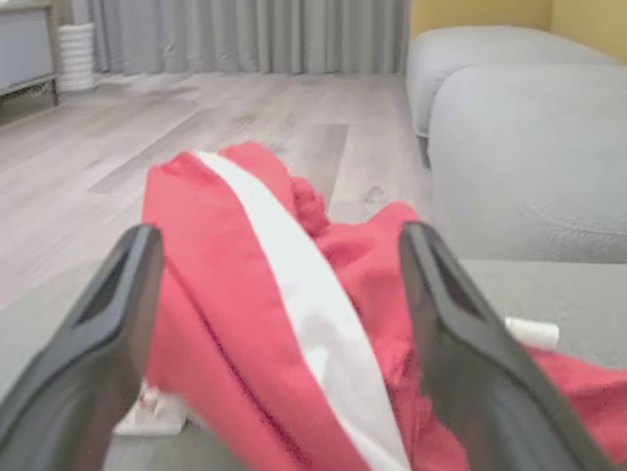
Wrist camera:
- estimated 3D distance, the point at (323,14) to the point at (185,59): 0.920 m
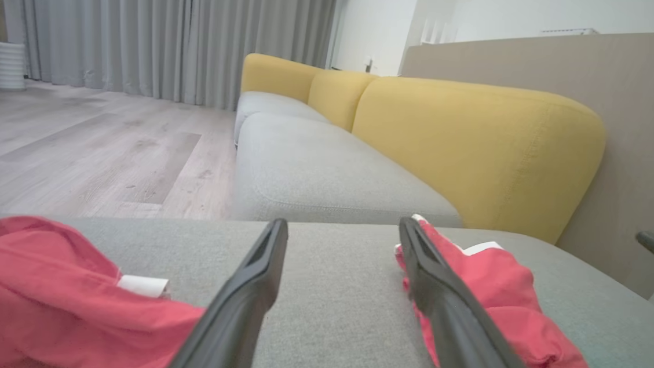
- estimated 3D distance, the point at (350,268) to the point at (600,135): 0.806 m
